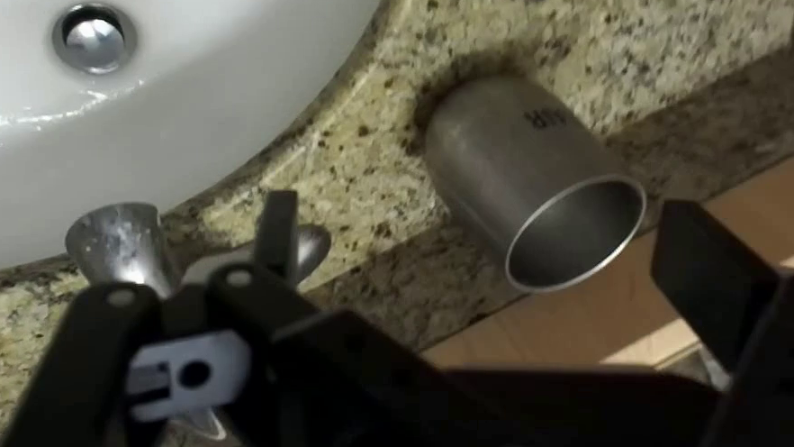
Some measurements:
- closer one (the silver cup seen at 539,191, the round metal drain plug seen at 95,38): silver cup
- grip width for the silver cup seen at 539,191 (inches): 3
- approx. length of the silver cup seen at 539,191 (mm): 123
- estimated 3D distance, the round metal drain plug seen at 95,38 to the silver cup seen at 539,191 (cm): 31
